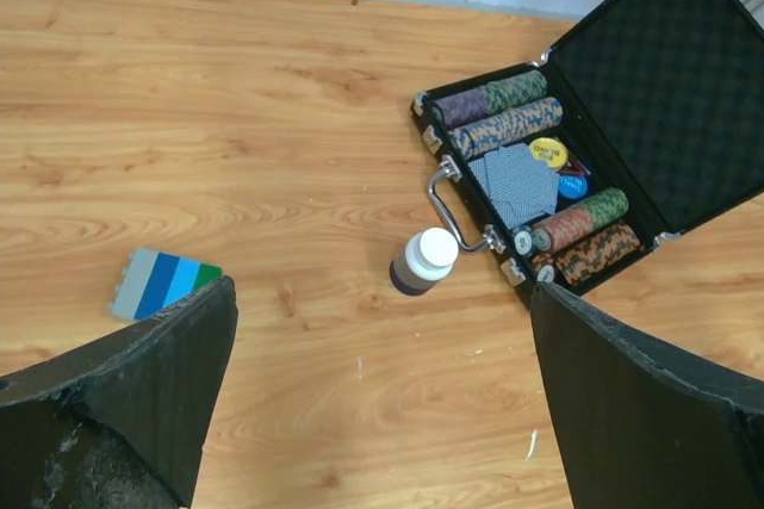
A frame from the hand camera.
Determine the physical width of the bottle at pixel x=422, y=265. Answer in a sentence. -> It measures about 1.8 inches.
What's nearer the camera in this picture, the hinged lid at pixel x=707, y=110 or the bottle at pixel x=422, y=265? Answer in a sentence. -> The bottle is closer.
